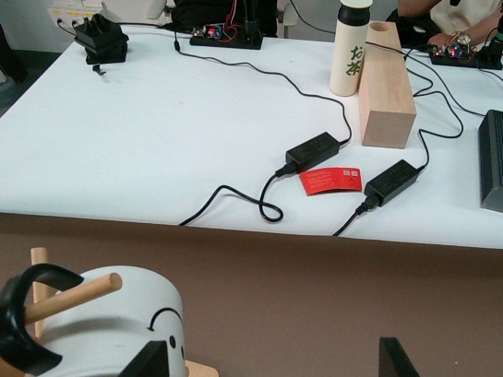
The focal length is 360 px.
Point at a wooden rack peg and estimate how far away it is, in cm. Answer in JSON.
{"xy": [73, 302], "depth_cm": 18.0}
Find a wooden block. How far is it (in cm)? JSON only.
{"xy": [385, 92], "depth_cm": 73.9}
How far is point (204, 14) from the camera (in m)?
1.322
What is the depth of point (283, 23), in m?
1.401
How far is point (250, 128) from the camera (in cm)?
78.7
